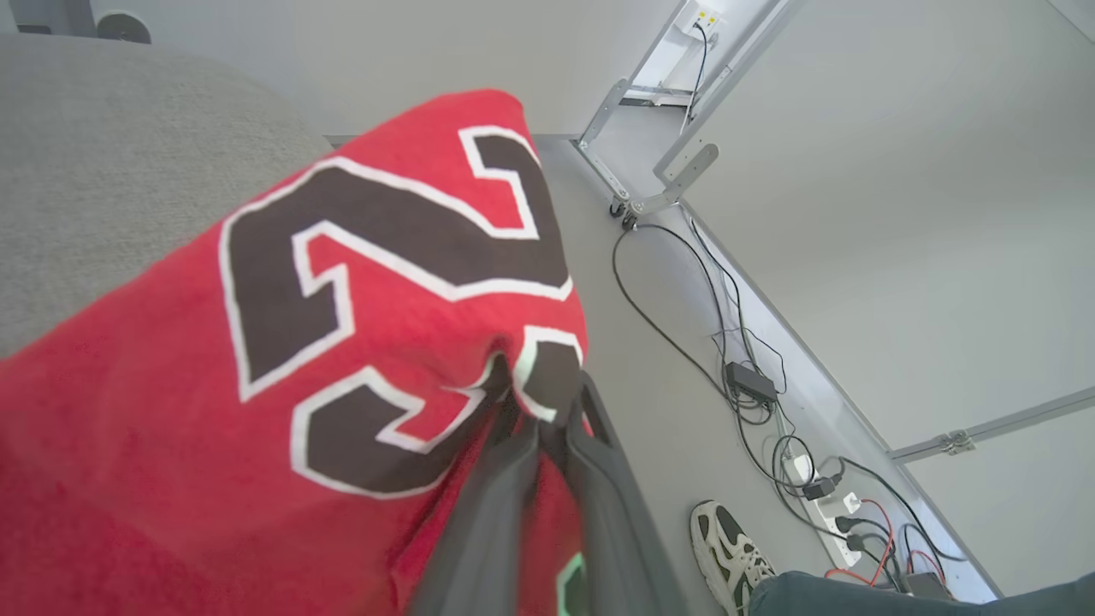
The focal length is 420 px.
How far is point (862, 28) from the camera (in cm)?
71.8
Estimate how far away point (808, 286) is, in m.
0.981
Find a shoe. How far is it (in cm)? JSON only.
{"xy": [736, 567], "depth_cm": 60.7}
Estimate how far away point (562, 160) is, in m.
1.082
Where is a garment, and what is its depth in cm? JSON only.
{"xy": [796, 593], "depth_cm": 54.3}
